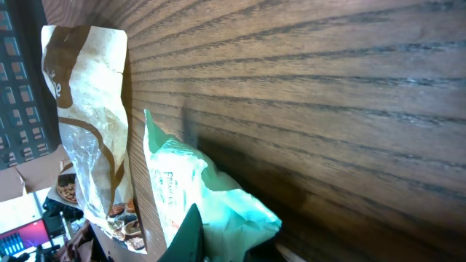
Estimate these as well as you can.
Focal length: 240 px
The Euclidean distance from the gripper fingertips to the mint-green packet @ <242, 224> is 0.027 m.
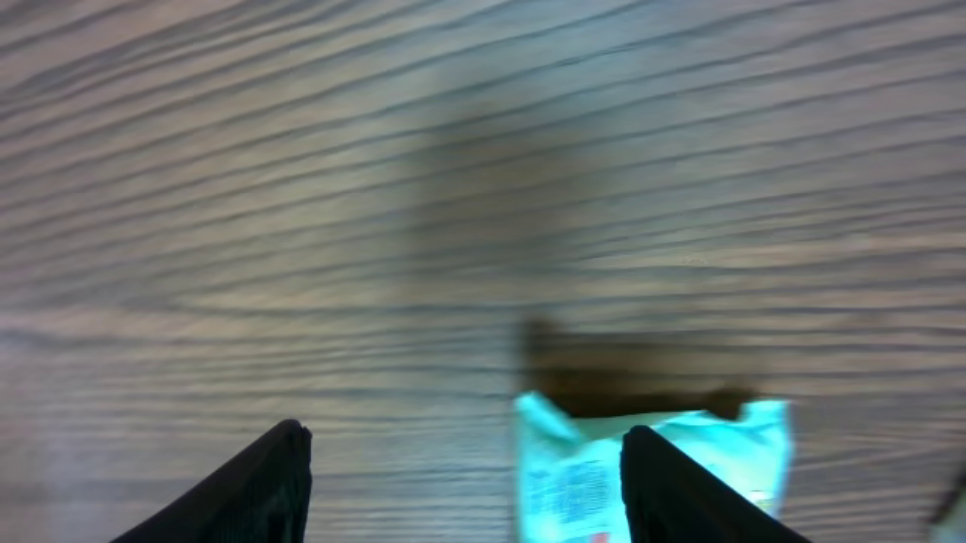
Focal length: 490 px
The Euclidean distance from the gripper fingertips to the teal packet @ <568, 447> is 0.061 m.
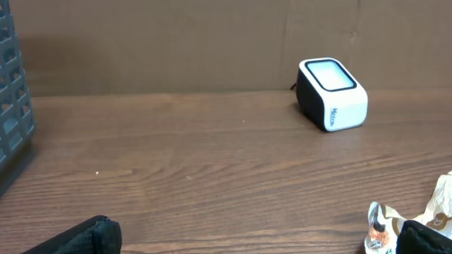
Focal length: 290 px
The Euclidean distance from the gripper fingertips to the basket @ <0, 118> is 0.353 m.
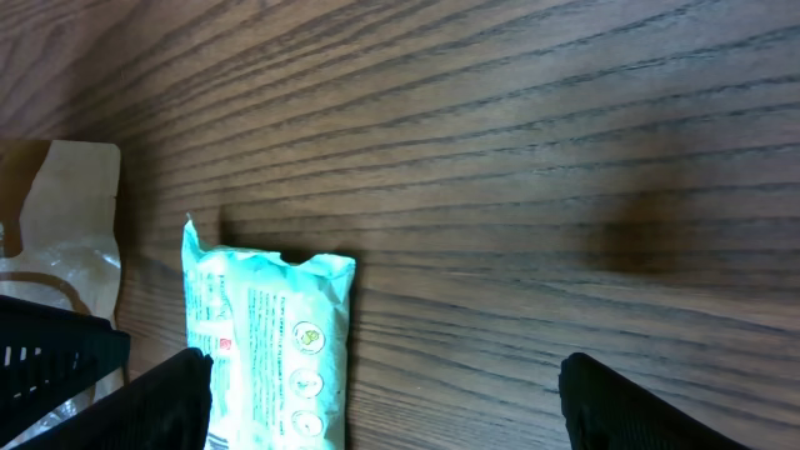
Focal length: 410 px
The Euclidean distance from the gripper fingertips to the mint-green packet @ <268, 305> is 0.073 m.
